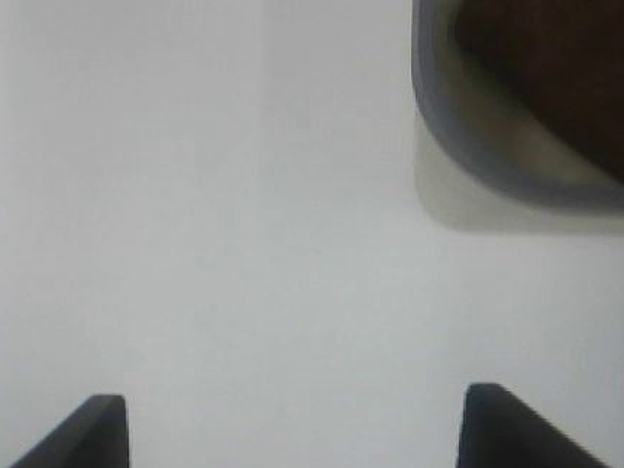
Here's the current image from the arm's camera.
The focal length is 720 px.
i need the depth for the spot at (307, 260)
It's roughly 42.4 cm from the lens.

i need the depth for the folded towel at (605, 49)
It's roughly 40.5 cm from the lens.

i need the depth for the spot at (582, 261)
It's roughly 41.5 cm from the lens.

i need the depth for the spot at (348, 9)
It's roughly 44.9 cm from the lens.

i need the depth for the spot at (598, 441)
It's roughly 39.9 cm from the lens.

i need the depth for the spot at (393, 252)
It's roughly 42.2 cm from the lens.

